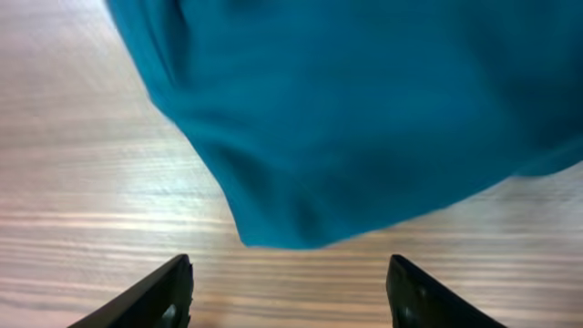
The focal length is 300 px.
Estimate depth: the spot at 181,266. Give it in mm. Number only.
86

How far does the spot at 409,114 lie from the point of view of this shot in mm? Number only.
149

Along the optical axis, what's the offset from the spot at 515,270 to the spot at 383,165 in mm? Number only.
-31

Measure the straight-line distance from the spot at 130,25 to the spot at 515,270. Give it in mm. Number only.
269

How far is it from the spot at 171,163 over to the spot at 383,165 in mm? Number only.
122

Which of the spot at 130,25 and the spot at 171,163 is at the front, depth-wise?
spot at 130,25

